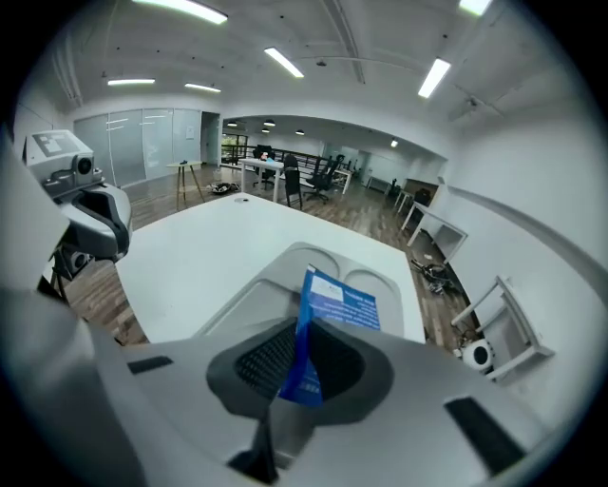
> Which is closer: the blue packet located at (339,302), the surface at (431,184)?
Should be the blue packet located at (339,302).
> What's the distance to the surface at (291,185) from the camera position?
It's 2.17 meters away.
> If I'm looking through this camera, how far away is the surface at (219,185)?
2.65 meters from the camera.
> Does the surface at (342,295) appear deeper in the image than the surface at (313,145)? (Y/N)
N
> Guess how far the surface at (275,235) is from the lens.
The camera is 0.41 meters from the surface at (275,235).
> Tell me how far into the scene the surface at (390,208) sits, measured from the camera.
It's about 4.47 meters away.
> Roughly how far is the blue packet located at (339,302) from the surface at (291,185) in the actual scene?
Looks like 2.28 meters.
